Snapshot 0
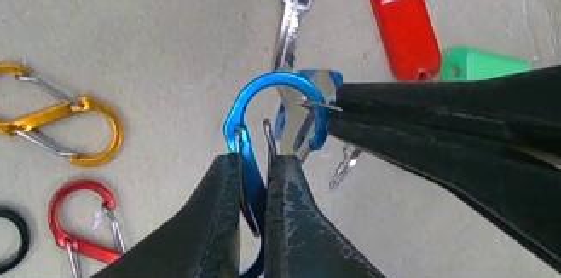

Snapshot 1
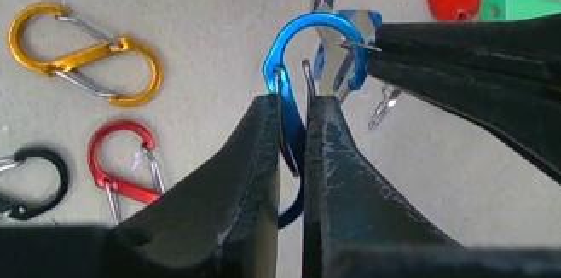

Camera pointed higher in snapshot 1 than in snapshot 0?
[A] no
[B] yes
A
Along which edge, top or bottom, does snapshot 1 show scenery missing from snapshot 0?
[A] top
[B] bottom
B
